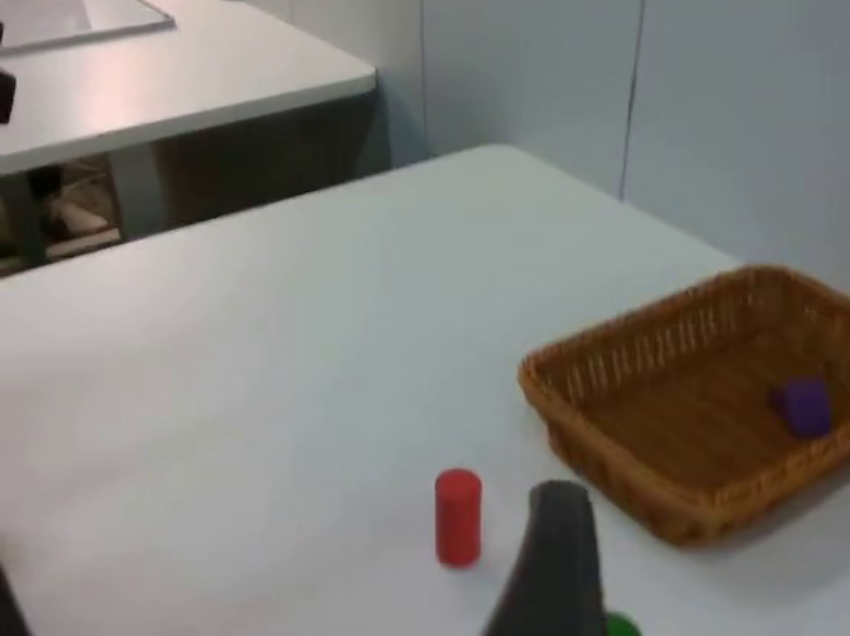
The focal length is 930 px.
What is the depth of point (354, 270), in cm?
90.9
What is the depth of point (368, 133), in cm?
152.2
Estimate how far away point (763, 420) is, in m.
0.723
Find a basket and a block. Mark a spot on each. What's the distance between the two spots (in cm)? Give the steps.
Basket: at (605, 447), depth ≈ 60.7 cm
Block: at (800, 404), depth ≈ 71.0 cm
Offset across the image ≈ 16.2 cm
Depth offset = 71.0 − 60.7 = 10.3 cm
Distance = √(offset across the image² + depth offset²) = √(16.2² + 10.3²) = 19.2 cm
